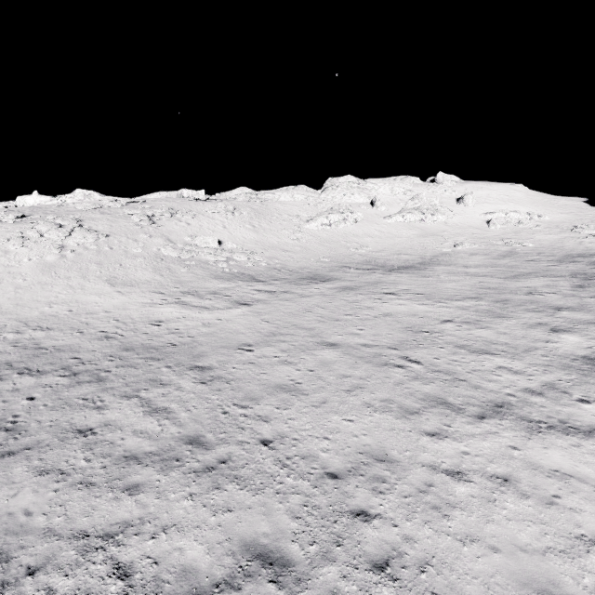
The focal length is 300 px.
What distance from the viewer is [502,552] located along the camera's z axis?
22.1 ft

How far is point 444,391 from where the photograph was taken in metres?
12.2

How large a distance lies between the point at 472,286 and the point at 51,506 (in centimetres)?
2805

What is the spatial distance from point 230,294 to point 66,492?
16.6 m

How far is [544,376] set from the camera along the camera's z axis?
44.4ft

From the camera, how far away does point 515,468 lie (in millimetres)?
8938

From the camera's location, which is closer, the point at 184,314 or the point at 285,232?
the point at 184,314

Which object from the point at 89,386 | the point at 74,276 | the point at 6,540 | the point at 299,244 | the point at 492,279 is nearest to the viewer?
the point at 6,540

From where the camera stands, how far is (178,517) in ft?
22.9

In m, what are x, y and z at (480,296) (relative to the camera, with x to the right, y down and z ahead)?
(14.05, -0.11, 22.88)

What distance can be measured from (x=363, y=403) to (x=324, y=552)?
539 centimetres

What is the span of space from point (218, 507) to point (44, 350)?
13.1m

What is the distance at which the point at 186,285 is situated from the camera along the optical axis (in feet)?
80.7

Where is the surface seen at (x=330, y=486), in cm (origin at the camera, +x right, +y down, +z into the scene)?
(89, 508, 799)

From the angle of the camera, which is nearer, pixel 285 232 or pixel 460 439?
pixel 460 439

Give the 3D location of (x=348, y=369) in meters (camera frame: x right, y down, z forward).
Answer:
(2.28, 3.24, 13.38)

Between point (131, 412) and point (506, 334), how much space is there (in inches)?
753

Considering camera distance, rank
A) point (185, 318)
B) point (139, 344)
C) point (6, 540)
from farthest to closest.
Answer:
point (185, 318), point (139, 344), point (6, 540)

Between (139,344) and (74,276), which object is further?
(74,276)

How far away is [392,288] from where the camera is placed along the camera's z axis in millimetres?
24953

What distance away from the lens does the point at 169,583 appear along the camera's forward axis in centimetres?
581

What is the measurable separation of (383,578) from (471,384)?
9048 millimetres

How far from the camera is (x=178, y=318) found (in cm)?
1855
